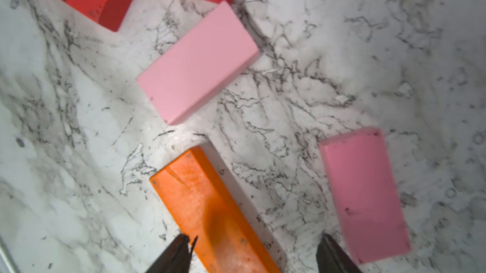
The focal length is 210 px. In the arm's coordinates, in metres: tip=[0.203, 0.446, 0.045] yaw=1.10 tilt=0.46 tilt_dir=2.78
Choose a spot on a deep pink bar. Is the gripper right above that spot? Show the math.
Deep pink bar: pixel (365, 193)
Spot straight below the gripper: (260, 221)
Gap right in the image ≈ 0.053 m
Gap up in the image ≈ 0.021 m
Image right, in the arm's axes = (cos(yaw), sin(yaw)) = (cos(1.10), sin(1.10)) = (0.454, 0.891)
Image up, in the arm's axes = (-sin(yaw), cos(yaw)) = (-0.891, 0.454)
Move = gap right · image right + gap up · image up = 0.053 · (0.454, 0.891) + 0.021 · (-0.891, 0.454) = (0.005, 0.057) m
New position = tip + move = (0.203, 0.446) + (0.005, 0.057) = (0.208, 0.503) m
Distance to move = √(0.005² + 0.057²) = 0.057 m
Lined up (within 0.02 m)? 0.057 ≥ 0.02, so no
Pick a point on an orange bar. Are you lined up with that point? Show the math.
Orange bar: pixel (218, 233)
Spot straight below the gripper: (260, 221)
Gap right in the image ≈ -0.022 m
Gap up in the image ≈ -0.001 m
Image right, in the arm's axes = (cos(yaw), sin(yaw)) = (cos(1.10), sin(1.10)) = (0.454, 0.891)
Image up, in the arm's axes = (-sin(yaw), cos(yaw)) = (-0.891, 0.454)
Move = gap right · image right + gap up · image up = -0.022 · (0.454, 0.891) + (-0.001) · (-0.891, 0.454) = (-0.009, -0.020) m
New position = tip + move = (0.203, 0.446) + (-0.009, -0.020) = (0.194, 0.426) m
Distance to move = √((-0.009)² + (-0.020)²) = 0.022 m
Lined up (within 0.02 m)? 0.022 ≥ 0.02, so no
